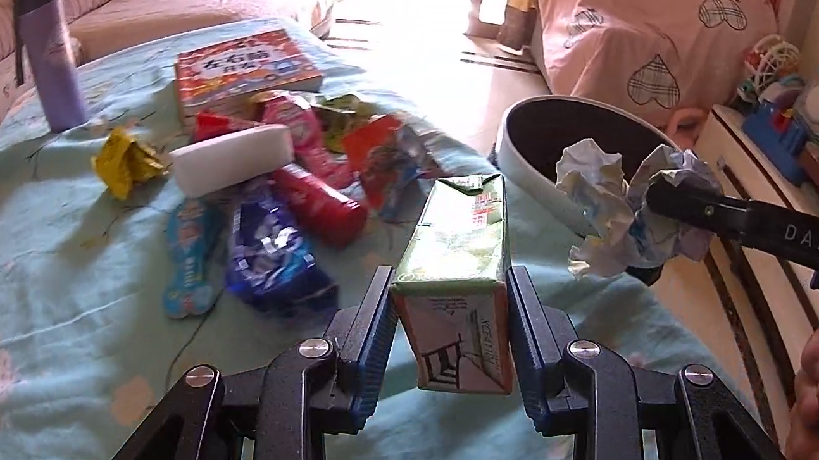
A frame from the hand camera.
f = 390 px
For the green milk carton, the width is 29 millimetres.
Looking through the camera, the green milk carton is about 99 millimetres away.
